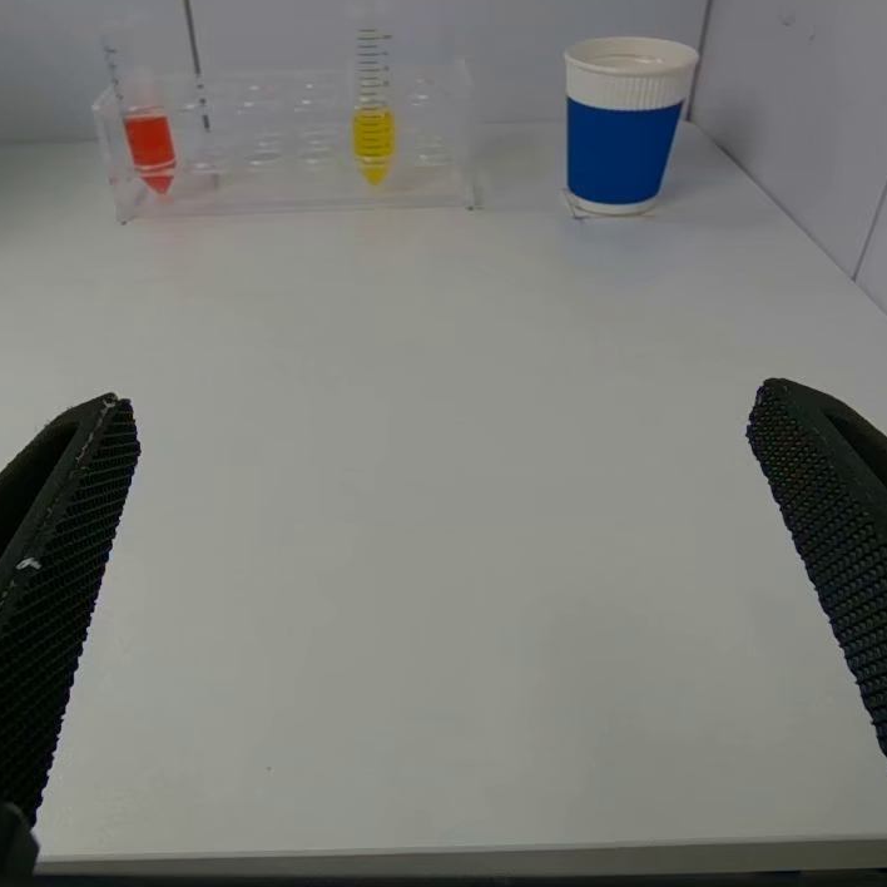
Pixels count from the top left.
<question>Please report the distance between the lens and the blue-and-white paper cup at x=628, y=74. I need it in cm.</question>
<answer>45.4</answer>
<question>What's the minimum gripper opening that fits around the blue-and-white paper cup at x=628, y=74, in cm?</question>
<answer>6.2</answer>
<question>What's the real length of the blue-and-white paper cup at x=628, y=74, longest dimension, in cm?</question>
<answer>10.7</answer>
